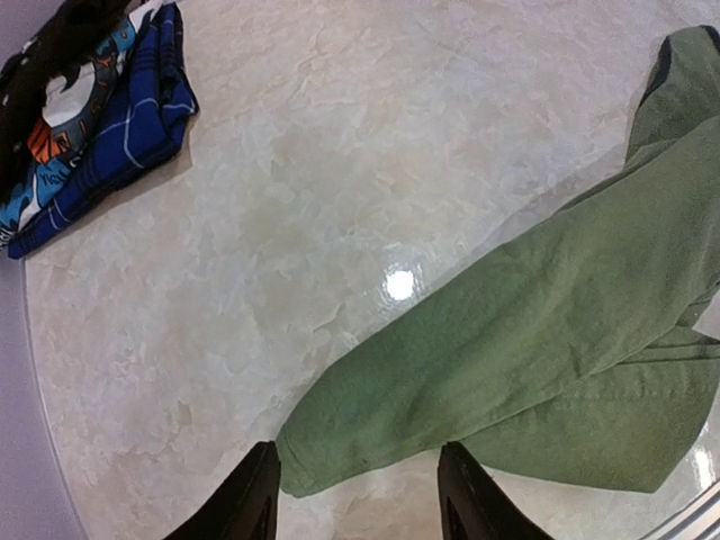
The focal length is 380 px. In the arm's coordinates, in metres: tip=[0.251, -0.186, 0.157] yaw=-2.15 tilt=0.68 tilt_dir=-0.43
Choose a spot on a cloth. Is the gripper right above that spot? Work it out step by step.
Cloth: at (558, 359)
Going straight down, the gripper lands at: (384, 402)
Error right in the picture ≈ 0.106 m
Error up in the picture ≈ 0.022 m
Picture right, in the arm's axes = (cos(yaw), sin(yaw)) = (cos(-2.15), sin(-2.15)) = (-0.547, -0.837)
Picture up, in the arm's axes = (-sin(yaw), cos(yaw)) = (0.837, -0.547)
Move = error right × picture right + error up × picture up = 0.106 × (-0.547, -0.837) + 0.022 × (0.837, -0.547) = (-0.040, -0.101) m
Target = tip + move = (0.251, -0.186) + (-0.040, -0.101) = (0.211, -0.287) m
Length of the move = √((-0.040)² + (-0.101)²) = 0.109 m
Lined up (within 0.02 m)? 0.109 ≥ 0.02, so no
